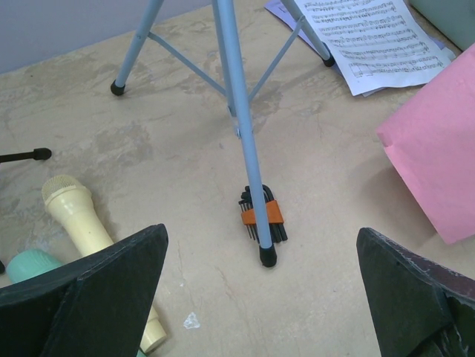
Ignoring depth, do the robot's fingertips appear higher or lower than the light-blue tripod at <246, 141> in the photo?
Lower.

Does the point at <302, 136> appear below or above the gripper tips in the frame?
Above.

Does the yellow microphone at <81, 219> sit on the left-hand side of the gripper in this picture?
Yes.

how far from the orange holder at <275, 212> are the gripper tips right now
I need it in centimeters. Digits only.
24.9

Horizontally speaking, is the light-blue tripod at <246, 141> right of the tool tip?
No.

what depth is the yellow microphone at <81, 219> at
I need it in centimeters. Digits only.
36.2

